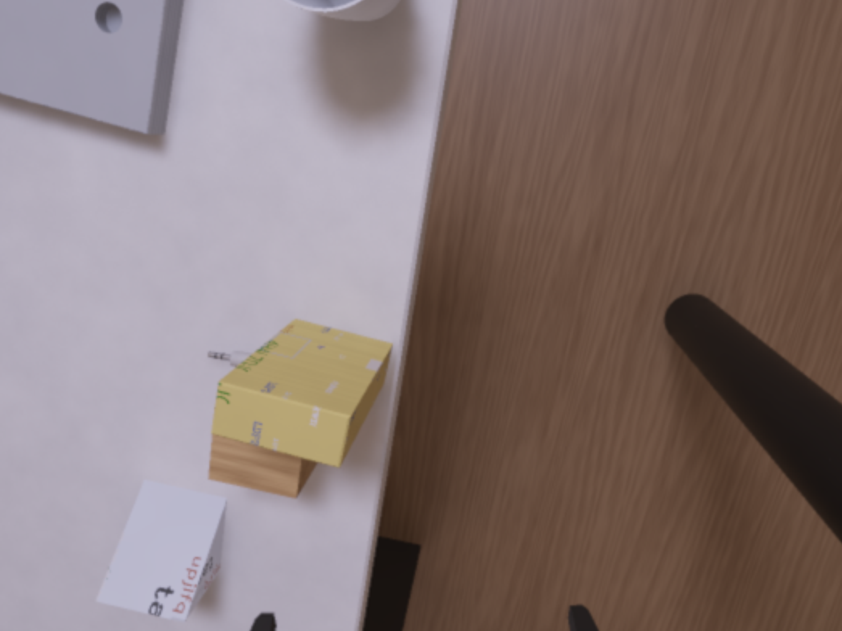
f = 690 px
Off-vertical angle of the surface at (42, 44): 90°
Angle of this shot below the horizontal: 74°
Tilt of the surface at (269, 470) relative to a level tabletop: 0°
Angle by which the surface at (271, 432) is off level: 0°
